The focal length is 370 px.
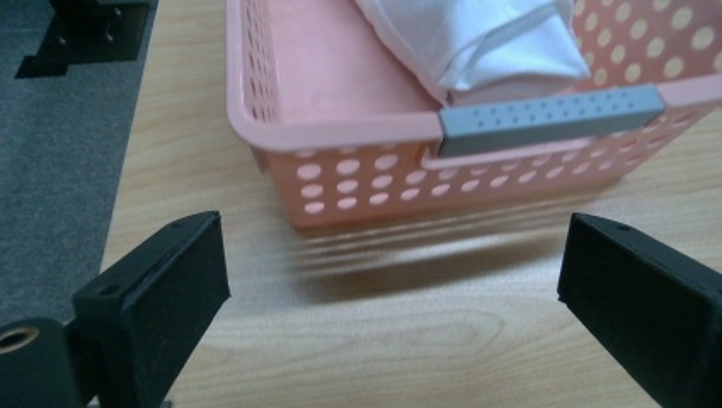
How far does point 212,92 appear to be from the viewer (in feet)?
0.78

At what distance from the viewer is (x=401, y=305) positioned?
17.2cm

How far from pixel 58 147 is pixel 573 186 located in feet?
4.02

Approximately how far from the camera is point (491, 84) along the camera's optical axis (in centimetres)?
17.6

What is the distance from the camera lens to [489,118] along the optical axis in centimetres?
11.8

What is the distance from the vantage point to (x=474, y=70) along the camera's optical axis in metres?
0.17

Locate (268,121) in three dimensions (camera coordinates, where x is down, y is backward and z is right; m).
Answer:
(-0.038, -0.170, -0.043)

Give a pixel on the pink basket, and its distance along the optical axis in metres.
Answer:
(358, 182), 0.154 metres

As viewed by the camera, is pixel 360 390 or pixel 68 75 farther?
pixel 68 75

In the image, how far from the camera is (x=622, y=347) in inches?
3.02

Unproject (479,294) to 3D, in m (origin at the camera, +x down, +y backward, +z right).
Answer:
(0.043, -0.174, 0.056)

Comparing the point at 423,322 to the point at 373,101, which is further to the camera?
the point at 373,101

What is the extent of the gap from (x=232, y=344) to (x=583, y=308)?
138 mm

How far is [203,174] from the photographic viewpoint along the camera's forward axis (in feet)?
0.68

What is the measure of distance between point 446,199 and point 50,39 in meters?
1.53

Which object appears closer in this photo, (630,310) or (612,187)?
(630,310)

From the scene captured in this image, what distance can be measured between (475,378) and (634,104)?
0.12 metres

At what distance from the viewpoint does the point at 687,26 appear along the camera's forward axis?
0.17m
